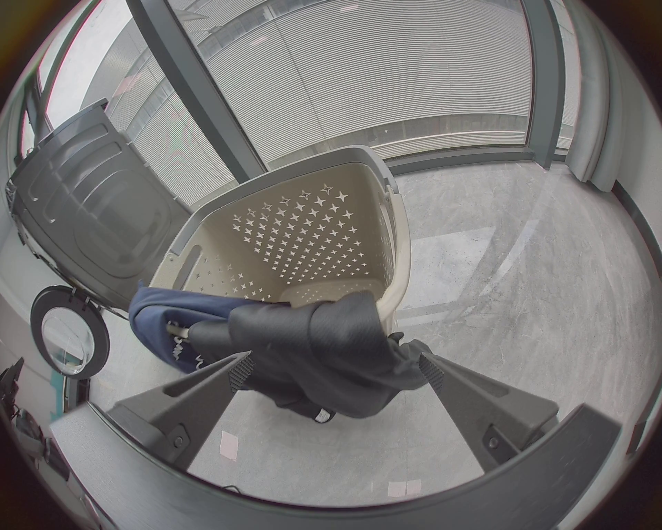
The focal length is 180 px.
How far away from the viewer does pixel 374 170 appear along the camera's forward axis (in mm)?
189

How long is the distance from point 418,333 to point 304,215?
1.190 ft

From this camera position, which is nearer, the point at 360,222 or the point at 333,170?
the point at 333,170

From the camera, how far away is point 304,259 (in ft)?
1.483

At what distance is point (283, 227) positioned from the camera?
0.362 m

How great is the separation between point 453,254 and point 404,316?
9.49 inches

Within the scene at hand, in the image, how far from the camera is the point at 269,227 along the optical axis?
36.2cm

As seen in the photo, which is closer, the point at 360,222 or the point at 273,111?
the point at 360,222

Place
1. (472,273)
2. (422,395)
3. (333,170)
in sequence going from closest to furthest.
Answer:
(333,170) → (422,395) → (472,273)

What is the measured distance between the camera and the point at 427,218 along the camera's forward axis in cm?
56.2

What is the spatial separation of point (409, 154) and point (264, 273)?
2.737 ft

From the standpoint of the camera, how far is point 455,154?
65.6cm

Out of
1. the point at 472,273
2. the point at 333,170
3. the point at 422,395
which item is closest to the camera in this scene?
the point at 333,170

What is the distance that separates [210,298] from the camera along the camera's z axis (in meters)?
0.281

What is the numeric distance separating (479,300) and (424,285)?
14.8cm

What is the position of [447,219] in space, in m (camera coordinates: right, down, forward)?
(0.393, -0.152, 0.530)

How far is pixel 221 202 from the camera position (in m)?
0.309

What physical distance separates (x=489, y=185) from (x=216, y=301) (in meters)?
0.982

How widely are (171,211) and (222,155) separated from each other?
318 millimetres

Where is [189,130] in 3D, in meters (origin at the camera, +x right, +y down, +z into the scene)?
(-0.681, -0.642, 0.582)

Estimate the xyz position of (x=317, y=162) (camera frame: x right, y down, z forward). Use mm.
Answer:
(-22, -156, 252)

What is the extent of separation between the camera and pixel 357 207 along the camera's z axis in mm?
301

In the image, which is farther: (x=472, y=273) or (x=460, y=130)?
(x=460, y=130)
